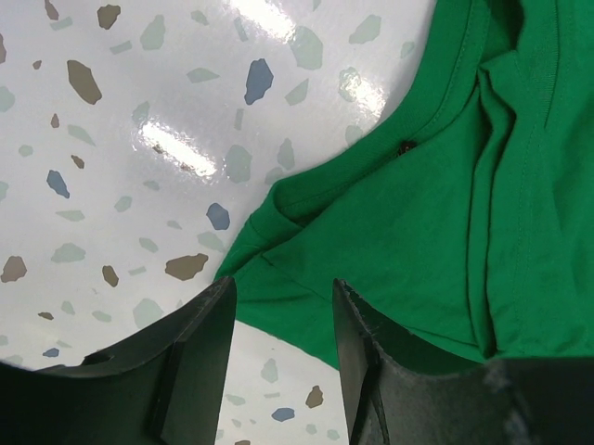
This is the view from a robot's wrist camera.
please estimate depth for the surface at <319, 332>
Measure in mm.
Around 219 mm
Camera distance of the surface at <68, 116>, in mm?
Around 180 mm
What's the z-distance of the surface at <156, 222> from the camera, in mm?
Around 199 mm
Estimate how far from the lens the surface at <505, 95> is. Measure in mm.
Around 170 mm
